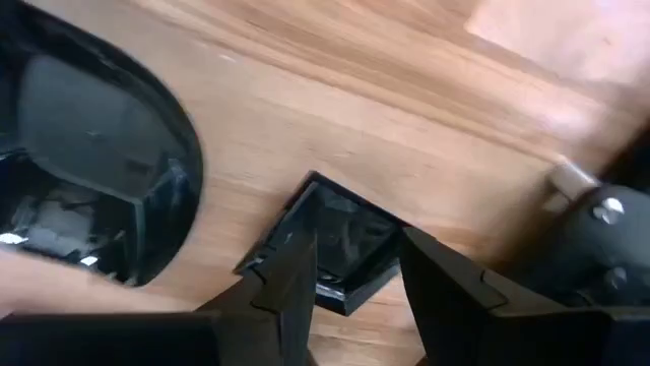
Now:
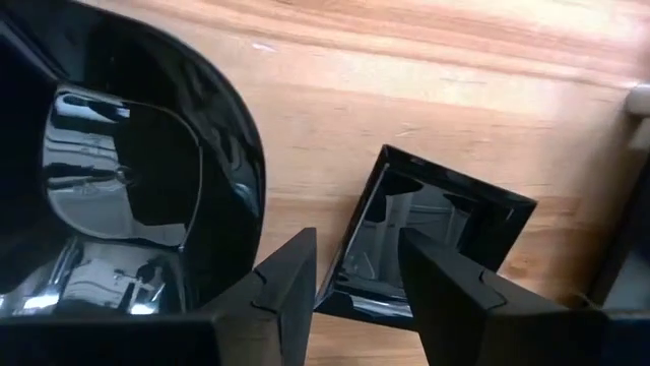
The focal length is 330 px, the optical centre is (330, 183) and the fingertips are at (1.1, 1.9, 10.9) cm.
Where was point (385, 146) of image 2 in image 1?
[314, 171]
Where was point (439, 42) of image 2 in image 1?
[393, 88]
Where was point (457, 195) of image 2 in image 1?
[372, 217]
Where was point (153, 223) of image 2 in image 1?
[111, 180]
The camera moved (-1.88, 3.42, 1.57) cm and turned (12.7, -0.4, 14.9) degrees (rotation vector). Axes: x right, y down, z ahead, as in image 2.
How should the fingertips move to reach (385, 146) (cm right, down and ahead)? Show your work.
Match in image 1: (314, 171)
Lens distortion: small
Without the rotation = (314, 171) rotated by (-12.7, 0.4, -14.9) degrees = (323, 248)
Shift in y = 248 - 146 = 102 px
Pixels from centre = 248 - 183 = 65 px
Depth = (focal length · move down - pixels from centre · move ahead) / shift = (330 · 3.42 - 65 · 1.57) / 102 = (1128.6 - 102.05) / 102 = 1026.55 / 102 = 10.1 cm
Right of the camera = (x - centre x) · depth / focal length = (385 - 330) · 10.1 / 330 = 1.7 cm
Down from the camera = (y - centre y) · depth / focal length = (146 - 183) · 10.1 / 330 = -1.1 cm
From the fingertips = (right, down, depth) - fingertips = (1.7, -1.1, 10.1) - (1.1, 1.9, 10.9) = (0.6, -3.0, -0.8) cm
If I closed now, would that point be between the fingertips? no
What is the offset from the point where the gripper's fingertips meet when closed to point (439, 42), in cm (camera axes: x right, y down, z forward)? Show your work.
Match in image 1: (393, 88)
Lens distortion: small
Without the rotation = (393, 88) rotated by (-12.7, 0.4, -14.9) degrees = (376, 150)
Shift in y = 150 - 42 = 108 px
Pixels from centre = 150 - 183 = -33 px
Depth = (focal length · move down - pixels from centre · move ahead) / shift = (330 · 3.42 - (-33) · 1.57) / 108 = (1128.6 - (-51.81)) / 108 = 1180.41 / 108 = 10.9 cm
Right of the camera = (x - centre x) · depth / focal length = (439 - 330) · 10.9 / 330 = 3.6 cm
Down from the camera = (y - centre y) · depth / focal length = (42 - 183) · 10.9 / 330 = -4.7 cm
From the fingertips = (right, down, depth) - fingertips = (3.6, -4.7, 10.9) - (1.1, 1.9, 10.9) = (2.5, -6.6, 0.0) cm
If I closed now, would that point be between the fingertips? no
